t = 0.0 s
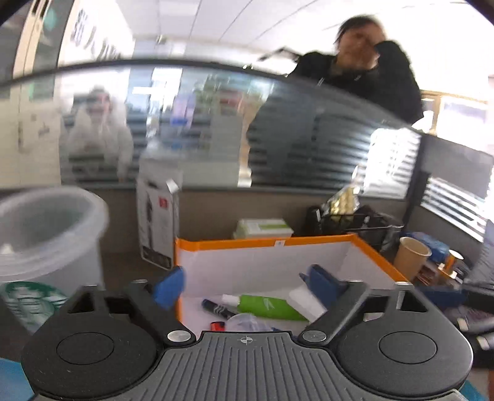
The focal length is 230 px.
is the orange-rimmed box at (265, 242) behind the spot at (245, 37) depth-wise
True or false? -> False
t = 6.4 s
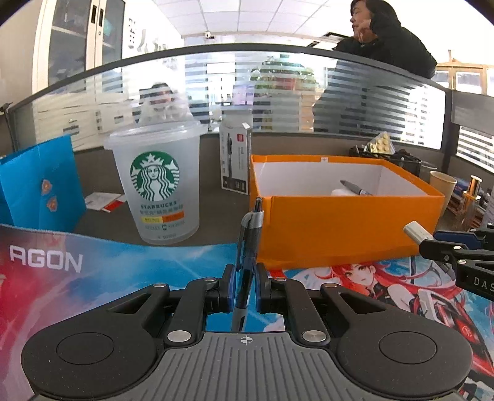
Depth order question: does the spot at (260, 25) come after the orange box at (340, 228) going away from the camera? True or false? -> True
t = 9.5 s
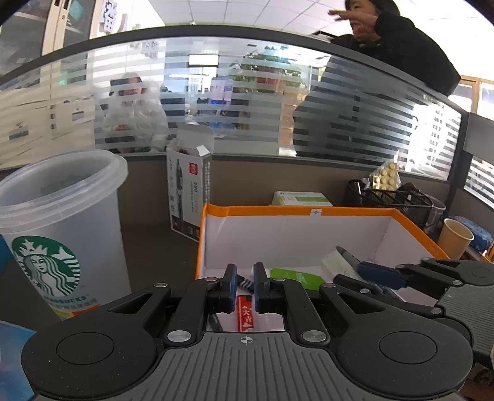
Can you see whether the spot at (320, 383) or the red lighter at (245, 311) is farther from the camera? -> Between the red lighter at (245, 311) and the spot at (320, 383), the one that lies farther from the camera is the red lighter at (245, 311).
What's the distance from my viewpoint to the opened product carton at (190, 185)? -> The opened product carton at (190, 185) is at a depth of 32.5 centimeters.
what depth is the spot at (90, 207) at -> The spot at (90, 207) is at a depth of 14.6 centimeters.
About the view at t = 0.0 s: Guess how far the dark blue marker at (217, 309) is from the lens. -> The dark blue marker at (217, 309) lies at roughly 29.6 centimeters from the camera.
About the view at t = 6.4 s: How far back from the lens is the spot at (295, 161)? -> Seen from the camera, the spot at (295, 161) lies at a depth of 41.9 centimeters.
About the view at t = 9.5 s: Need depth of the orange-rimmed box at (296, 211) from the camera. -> The estimated depth of the orange-rimmed box at (296, 211) from the camera is 28.5 centimeters.
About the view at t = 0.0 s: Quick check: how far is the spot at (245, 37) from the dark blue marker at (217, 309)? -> The 3D distance between the spot at (245, 37) and the dark blue marker at (217, 309) comes to 458.9 centimeters.
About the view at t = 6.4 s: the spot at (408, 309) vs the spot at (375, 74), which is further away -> Between the spot at (408, 309) and the spot at (375, 74), the more distant from the lens is the spot at (375, 74).
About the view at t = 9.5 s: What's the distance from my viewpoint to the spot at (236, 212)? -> The camera sees the spot at (236, 212) at a depth of 27.4 centimeters.
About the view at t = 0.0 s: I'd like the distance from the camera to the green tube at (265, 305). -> Measured from the camera, the green tube at (265, 305) is 31.0 centimeters away.
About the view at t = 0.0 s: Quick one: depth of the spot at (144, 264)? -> The estimated depth of the spot at (144, 264) from the camera is 37.7 centimeters.
